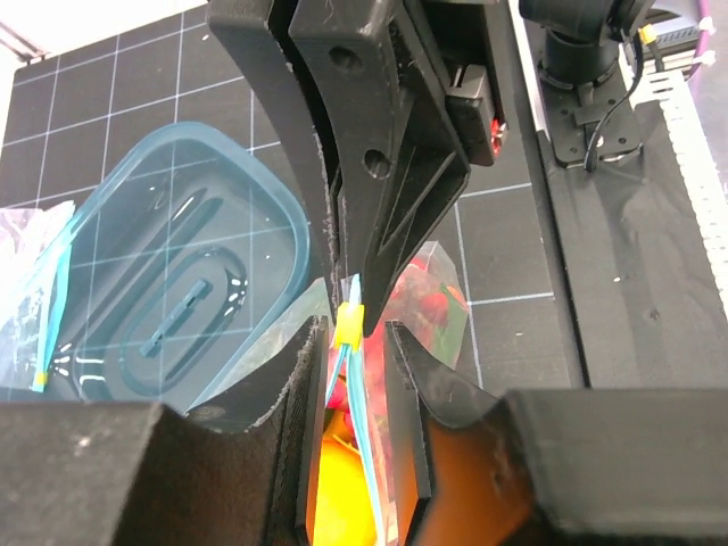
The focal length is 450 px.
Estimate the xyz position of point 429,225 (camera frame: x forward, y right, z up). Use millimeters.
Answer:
(179, 26, 20)

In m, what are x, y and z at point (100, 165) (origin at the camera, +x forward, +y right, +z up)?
(0.576, -0.345, 0.143)

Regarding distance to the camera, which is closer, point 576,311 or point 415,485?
point 415,485

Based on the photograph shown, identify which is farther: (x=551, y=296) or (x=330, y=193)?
(x=551, y=296)

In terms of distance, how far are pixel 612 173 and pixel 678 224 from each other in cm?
6.8

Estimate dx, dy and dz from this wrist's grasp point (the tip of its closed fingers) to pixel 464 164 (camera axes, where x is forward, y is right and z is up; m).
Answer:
(0.019, 0.041, 0.060)

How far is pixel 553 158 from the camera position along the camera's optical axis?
0.409 metres

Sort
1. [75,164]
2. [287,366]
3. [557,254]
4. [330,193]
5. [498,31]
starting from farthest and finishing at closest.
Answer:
1. [75,164]
2. [557,254]
3. [330,193]
4. [498,31]
5. [287,366]

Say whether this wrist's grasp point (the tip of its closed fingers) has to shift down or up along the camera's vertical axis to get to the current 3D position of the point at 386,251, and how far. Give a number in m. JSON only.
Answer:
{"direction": "up", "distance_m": 0.027}

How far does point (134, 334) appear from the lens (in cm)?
49.2

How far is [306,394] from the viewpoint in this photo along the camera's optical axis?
9.8 centimetres

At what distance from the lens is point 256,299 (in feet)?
1.511

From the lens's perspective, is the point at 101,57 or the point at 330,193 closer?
the point at 330,193

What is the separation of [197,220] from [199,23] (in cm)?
28.8

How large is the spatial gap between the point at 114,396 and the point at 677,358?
53.6cm

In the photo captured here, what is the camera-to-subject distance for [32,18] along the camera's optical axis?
0.665m

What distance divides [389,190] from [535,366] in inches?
11.37

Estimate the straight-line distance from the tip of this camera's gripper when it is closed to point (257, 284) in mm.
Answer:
333

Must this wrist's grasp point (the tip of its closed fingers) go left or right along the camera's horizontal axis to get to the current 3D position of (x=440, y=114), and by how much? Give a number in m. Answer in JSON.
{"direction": "right", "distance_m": 0.026}

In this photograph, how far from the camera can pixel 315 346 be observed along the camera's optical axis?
0.121 m

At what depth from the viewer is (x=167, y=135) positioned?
1.454 ft

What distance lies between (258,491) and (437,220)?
139 millimetres

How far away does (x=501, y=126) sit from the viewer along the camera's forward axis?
6.42 inches

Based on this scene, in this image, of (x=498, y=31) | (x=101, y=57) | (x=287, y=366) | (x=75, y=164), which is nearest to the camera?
(x=287, y=366)

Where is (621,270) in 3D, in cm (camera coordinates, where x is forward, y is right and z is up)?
(36.8, 21.3, 0.4)

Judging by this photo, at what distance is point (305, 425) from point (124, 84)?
2.191 feet

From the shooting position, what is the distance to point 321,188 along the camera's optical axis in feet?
0.474
